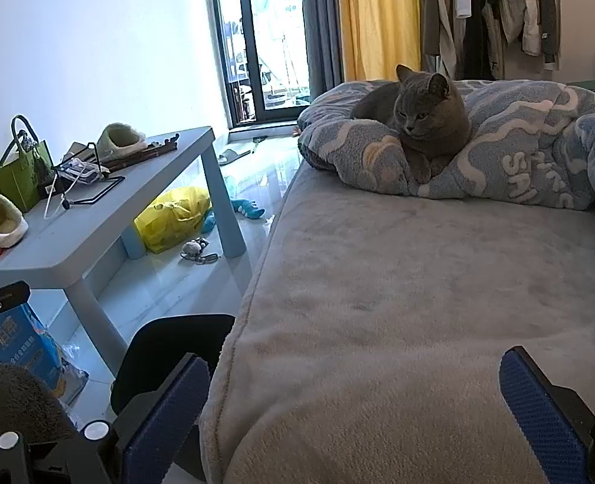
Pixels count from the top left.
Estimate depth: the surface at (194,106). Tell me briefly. 2.088 m, roughly.
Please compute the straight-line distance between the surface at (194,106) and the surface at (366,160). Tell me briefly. approx 1.875 m
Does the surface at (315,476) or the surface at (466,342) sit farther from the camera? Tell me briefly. The surface at (466,342) sits farther back.
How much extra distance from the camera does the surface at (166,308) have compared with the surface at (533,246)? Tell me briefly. Estimated 0.716 m.
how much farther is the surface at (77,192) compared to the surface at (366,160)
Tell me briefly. It's 0.263 m farther away.
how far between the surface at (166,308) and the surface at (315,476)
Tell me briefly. roughly 0.970 m
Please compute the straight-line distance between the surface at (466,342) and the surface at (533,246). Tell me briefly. My estimate is 0.204 m.
